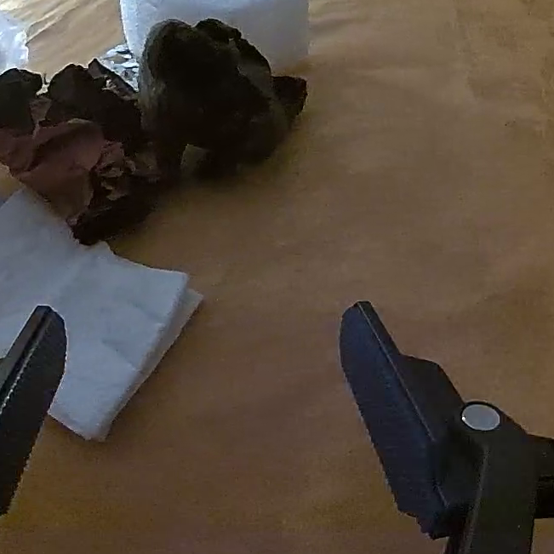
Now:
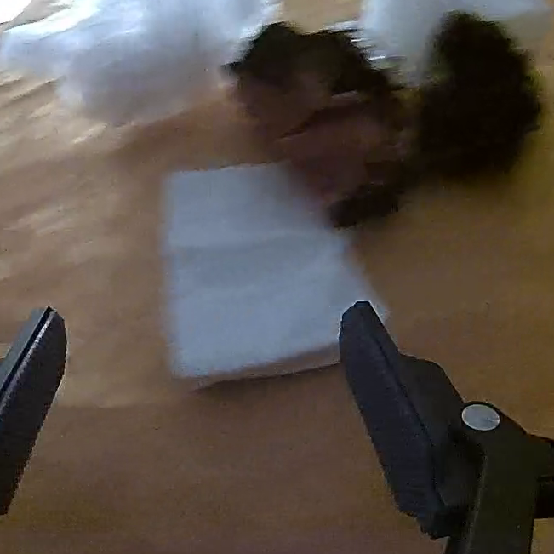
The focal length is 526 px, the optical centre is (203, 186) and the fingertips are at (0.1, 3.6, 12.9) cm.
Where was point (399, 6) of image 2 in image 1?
[142, 19]
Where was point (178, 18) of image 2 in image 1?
out of view
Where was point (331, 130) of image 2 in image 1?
[59, 158]
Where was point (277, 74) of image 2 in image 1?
[15, 117]
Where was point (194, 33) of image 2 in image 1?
out of view
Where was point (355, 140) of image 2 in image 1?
[76, 164]
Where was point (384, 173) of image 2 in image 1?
[122, 185]
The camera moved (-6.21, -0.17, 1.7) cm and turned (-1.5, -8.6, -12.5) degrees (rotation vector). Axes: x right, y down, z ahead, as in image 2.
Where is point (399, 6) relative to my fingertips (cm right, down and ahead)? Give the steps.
In image 1: (142, 19)
Lens distortion: too large to triangulate
Depth by eye ≈ 22.0 cm
Right of the camera ≈ 9.0 cm
Down from the camera ≈ -8.3 cm
Offset = (right, down, depth) - fingertips = (9.0, -8.3, 22.0) - (0.1, 3.6, 12.9) = (8.9, -11.9, 9.1) cm
Between the fingers? no
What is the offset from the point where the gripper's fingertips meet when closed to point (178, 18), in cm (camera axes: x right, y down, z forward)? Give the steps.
In image 1: out of view, so can't triangulate
Depth by eye ≈ 19.8 cm
Right of the camera ≈ -1.0 cm
Down from the camera ≈ -6.6 cm
Offset = (right, down, depth) - fingertips = (-1.0, -6.6, 19.8) - (0.1, 3.6, 12.9) = (-1.1, -10.2, 6.9) cm
Between the fingers? no
